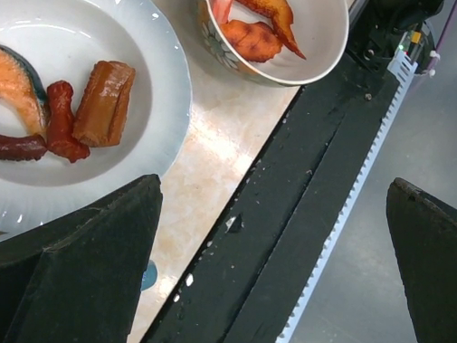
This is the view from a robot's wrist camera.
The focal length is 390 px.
Q1. what's the forward distance to the white plate at (150, 56) from the fingertips along the approach axis
Answer in millimetres. Answer in JSON.
A1. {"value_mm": 177}

Q2. if the hand moves 200 mm straight ahead, does it still fall short of the white bowl at (323, 12)
Answer in JSON.
A2. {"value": true}

Q3. Looking at the image, how far left or right of the fingertips is the white plate at (150, 56), in millimetres? Answer in JSON. Count left as positive.
A3. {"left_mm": 99}

Q4. Lateral offset direction of the white bowl at (323, 12) relative to the TCP: left or right? Answer in JSON.
A4. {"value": "right"}

